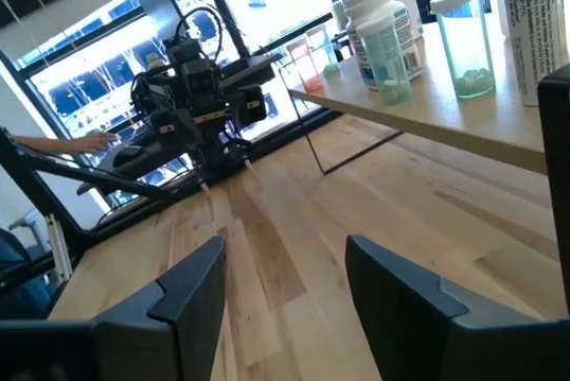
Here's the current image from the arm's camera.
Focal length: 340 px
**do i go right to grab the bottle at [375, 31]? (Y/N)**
Y

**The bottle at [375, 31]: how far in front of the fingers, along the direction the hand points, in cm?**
19.7 cm

